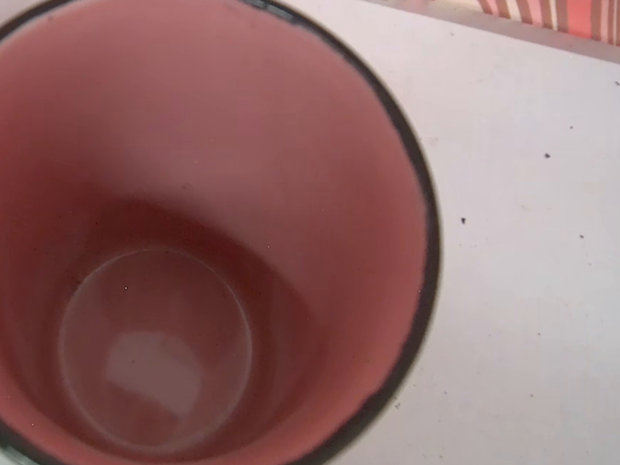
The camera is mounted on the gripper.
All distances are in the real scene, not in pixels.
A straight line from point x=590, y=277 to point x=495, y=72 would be 106 mm long.
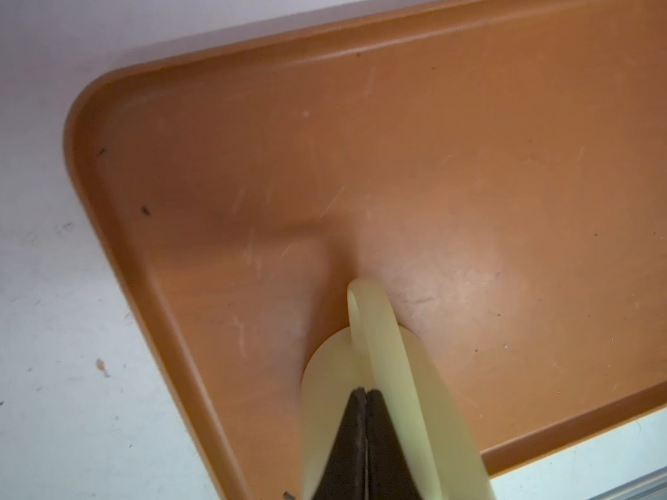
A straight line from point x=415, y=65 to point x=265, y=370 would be 170 mm long.
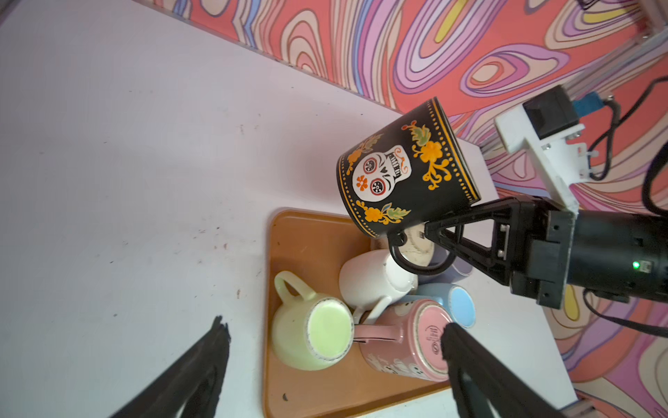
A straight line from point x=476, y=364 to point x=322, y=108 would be 531 mm long.
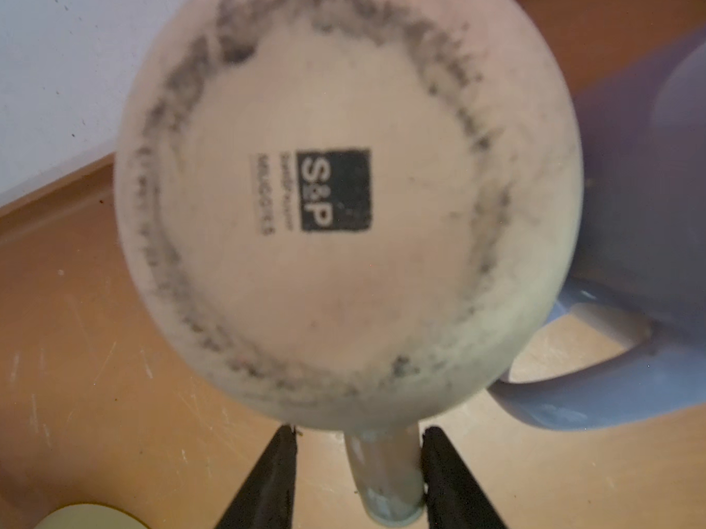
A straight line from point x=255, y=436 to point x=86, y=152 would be 135 mm long.
